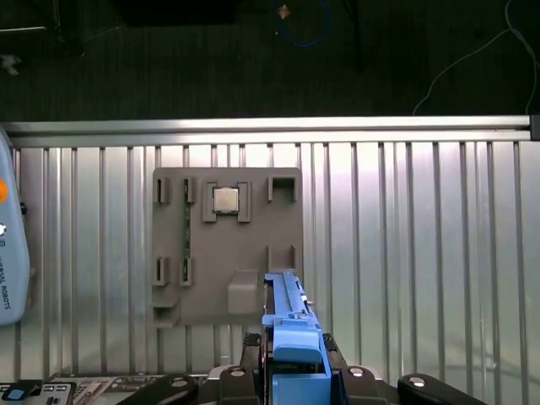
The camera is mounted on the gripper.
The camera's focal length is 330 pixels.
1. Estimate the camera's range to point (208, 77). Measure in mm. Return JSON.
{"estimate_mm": 1279}
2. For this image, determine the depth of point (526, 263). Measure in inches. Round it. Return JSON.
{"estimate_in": 19}
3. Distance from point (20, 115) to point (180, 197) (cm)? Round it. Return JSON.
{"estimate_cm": 122}
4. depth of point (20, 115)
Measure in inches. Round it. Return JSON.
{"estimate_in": 50}
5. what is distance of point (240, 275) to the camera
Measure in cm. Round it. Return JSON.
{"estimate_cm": 43}
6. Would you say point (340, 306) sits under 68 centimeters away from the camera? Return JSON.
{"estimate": true}
